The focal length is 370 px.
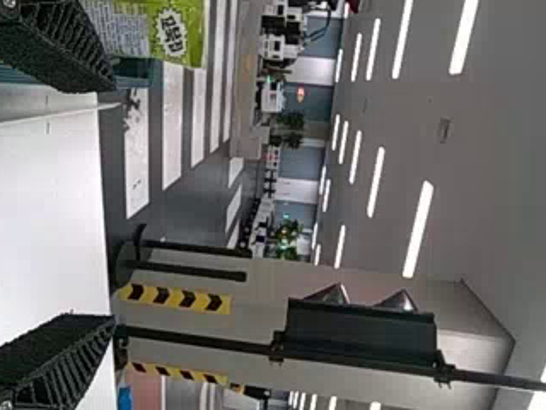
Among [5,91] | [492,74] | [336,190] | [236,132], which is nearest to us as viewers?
[5,91]

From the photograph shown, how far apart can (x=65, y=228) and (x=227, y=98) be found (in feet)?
18.631

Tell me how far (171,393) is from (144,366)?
1.933 m

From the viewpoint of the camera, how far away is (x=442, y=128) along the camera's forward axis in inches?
157.18

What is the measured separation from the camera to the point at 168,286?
2.690 m

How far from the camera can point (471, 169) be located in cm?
331.9

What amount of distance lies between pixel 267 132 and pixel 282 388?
21.622 ft

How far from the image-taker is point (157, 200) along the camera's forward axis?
3207 millimetres

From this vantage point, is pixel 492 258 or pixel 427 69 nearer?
pixel 492 258

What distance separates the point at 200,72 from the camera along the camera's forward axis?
412.0 cm

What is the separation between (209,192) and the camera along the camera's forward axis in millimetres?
5295

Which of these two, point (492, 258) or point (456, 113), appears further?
point (456, 113)

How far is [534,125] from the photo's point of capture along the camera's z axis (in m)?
2.534

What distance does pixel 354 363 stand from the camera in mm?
1758

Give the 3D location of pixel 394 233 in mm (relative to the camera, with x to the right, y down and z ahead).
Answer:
(1690, 392, 5235)

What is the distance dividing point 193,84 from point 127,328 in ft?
9.248

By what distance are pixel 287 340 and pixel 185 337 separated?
49.3 cm

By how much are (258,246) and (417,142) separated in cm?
616.2

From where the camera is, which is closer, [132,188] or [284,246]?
[132,188]

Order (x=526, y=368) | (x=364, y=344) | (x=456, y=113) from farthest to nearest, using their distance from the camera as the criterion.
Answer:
(x=456, y=113)
(x=526, y=368)
(x=364, y=344)

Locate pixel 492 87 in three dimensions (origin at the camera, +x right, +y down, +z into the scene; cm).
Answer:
(180.6, -96.8, 311.5)

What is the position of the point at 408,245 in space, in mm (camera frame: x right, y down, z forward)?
(1680, 499, 4681)

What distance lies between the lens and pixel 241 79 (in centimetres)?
675.4
